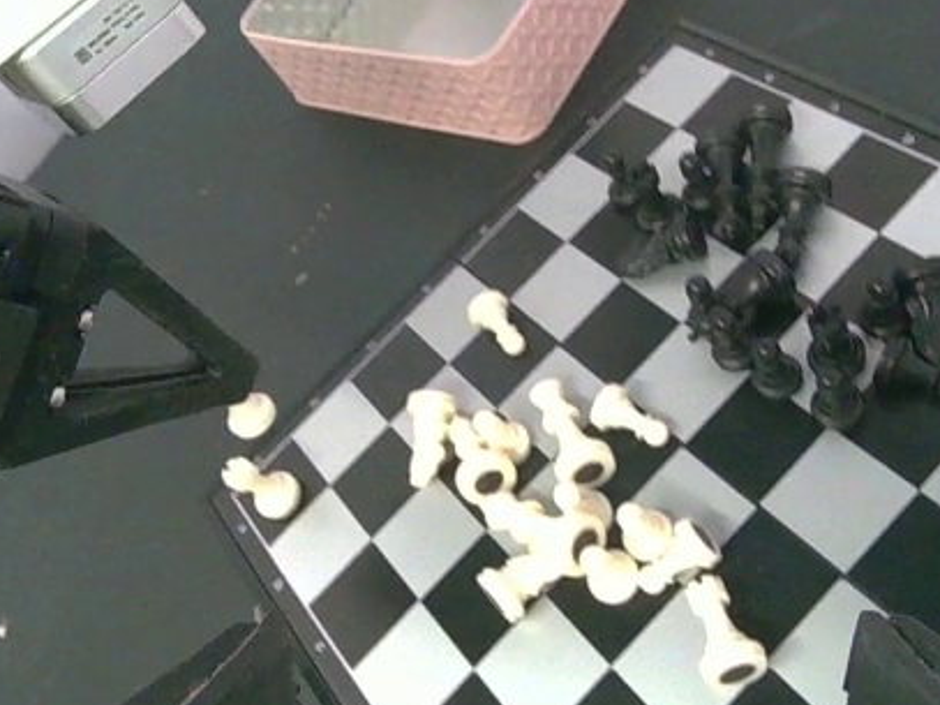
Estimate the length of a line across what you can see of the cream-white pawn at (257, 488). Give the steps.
Physical size ≈ 2.9 cm
Opposite edges: (222, 477), (299, 503)
Size in pixels = √((299 - 222)² + (503 - 477)²) = 81 px
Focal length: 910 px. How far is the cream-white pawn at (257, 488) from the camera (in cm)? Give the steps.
Distance from the camera = focal length · physical size / size in pixels = 910 · 2.9 / 81 = 32.6 cm
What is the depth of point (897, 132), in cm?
31.3
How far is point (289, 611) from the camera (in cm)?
31.5
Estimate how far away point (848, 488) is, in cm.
26.0
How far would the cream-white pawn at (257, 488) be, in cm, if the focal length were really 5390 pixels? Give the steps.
Distance from the camera = focal length · physical size / size in pixels = 5390 · 2.9 / 81 = 193.0 cm
